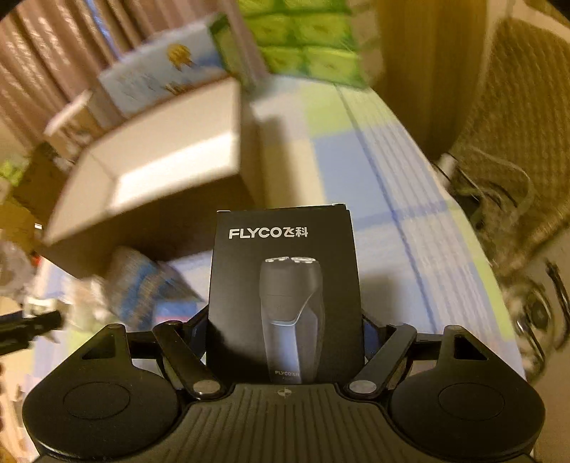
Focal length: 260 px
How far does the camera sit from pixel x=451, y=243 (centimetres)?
25.7 centimetres
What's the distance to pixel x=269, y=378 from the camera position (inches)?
4.2 inches
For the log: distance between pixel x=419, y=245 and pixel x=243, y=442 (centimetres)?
27.8 centimetres
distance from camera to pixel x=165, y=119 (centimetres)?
39.1 centimetres
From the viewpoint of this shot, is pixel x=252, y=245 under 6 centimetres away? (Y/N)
N
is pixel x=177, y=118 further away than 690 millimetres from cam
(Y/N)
N
